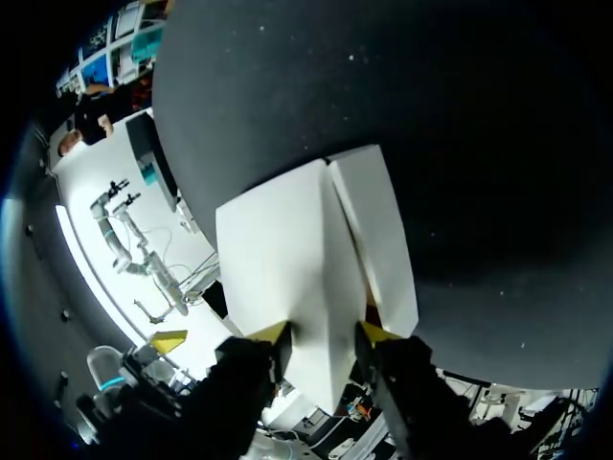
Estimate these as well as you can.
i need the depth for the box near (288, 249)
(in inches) 4.3 inches.
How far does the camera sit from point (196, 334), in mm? 2585 millimetres.
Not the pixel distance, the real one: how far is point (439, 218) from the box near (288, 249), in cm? 8.4 centimetres.
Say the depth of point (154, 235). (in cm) 227.5 centimetres.
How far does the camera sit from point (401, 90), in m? 0.066 metres.
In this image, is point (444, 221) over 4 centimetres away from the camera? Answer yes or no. Yes.
